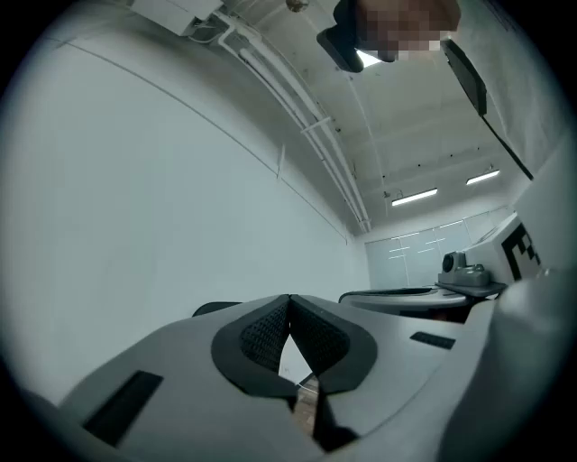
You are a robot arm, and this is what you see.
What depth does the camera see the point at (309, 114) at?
Approx. 1.25 meters.
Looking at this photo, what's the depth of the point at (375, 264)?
Approx. 3.28 meters.
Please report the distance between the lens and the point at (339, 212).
Approx. 2.86 meters.
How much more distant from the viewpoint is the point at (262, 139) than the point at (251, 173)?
Approx. 0.20 meters.
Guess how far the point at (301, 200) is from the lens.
Approx. 1.55 meters.
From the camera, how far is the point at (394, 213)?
Approx. 3.33 meters.
